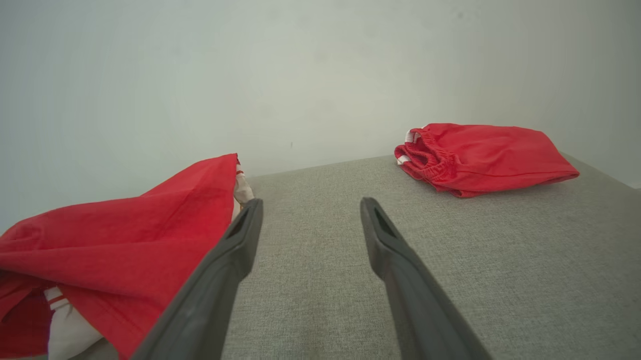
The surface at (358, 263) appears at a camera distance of 21.2 centimetres.
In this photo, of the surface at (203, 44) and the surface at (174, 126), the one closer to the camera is the surface at (203, 44).
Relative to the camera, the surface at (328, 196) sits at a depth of 31.2 centimetres.
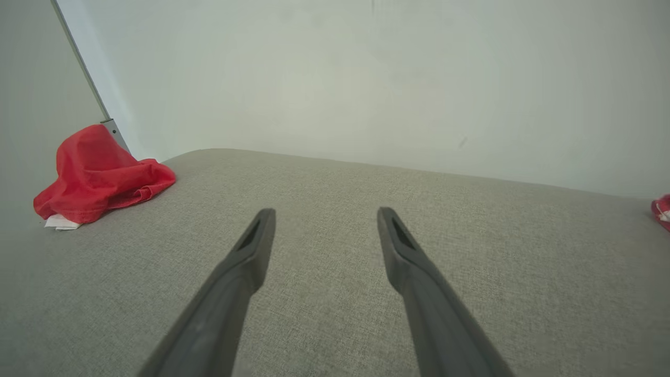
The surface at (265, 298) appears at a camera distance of 19.3 centimetres.
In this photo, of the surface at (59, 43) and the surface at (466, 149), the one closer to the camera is the surface at (466, 149).
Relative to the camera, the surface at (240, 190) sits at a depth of 34.2 centimetres.
